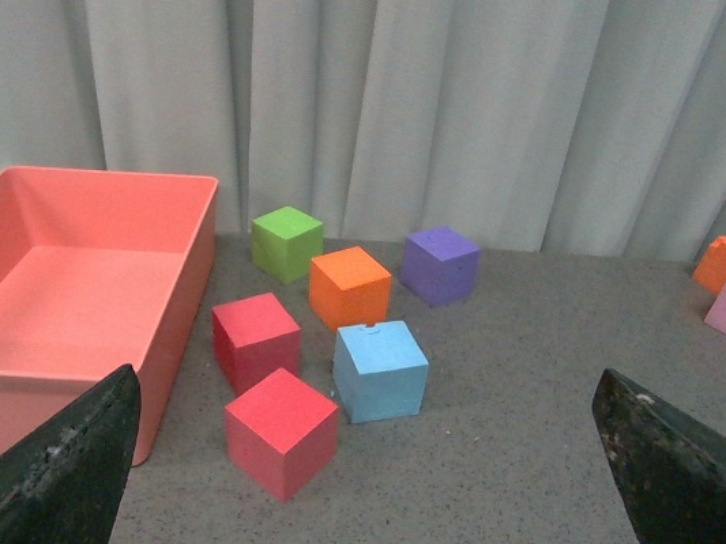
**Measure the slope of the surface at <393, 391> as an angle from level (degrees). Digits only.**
89

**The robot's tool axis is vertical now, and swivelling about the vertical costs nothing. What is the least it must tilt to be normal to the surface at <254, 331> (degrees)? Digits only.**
2

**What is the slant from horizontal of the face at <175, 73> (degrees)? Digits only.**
89

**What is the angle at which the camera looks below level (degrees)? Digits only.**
31

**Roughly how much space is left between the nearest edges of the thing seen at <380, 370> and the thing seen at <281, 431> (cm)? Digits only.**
3.9

